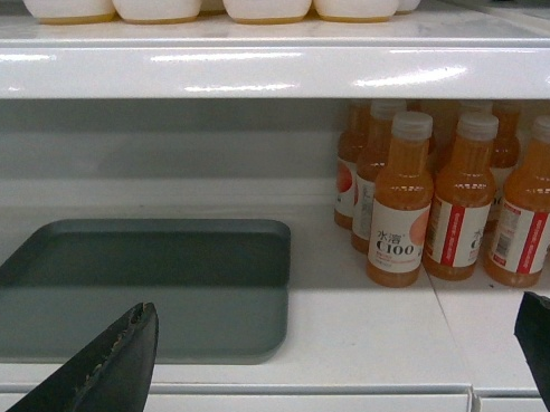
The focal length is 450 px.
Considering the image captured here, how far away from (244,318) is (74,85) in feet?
0.94

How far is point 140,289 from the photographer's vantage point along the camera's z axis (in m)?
0.52

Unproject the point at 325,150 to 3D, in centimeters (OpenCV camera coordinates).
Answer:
(7.2, -7.8, 62.6)

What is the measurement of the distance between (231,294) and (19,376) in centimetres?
21.3

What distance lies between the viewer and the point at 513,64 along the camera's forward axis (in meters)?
0.25

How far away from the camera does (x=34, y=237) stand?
0.60 meters

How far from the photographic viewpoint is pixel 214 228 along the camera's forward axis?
619 millimetres

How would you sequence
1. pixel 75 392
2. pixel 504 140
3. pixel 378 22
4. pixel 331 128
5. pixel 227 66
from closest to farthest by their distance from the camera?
pixel 75 392
pixel 227 66
pixel 378 22
pixel 504 140
pixel 331 128

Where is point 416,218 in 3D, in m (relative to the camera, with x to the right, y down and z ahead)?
(0.149, 0.013, 0.465)

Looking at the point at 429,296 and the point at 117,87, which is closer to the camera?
the point at 117,87

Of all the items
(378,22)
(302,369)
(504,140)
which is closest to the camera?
(378,22)

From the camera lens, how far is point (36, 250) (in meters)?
0.59

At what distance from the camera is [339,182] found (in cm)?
59.8

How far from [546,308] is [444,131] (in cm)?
43.7

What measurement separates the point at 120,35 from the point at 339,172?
0.37 m

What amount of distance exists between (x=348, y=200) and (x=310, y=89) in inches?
13.32

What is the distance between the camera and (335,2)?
12.33 inches

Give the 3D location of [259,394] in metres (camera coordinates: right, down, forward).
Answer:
(-0.013, 0.168, 0.395)

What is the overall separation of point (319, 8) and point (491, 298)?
1.205 feet

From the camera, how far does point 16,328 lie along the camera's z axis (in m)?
0.47

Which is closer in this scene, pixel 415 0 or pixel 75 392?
pixel 75 392

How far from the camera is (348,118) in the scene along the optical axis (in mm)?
577

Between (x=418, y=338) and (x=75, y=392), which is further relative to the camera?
(x=418, y=338)
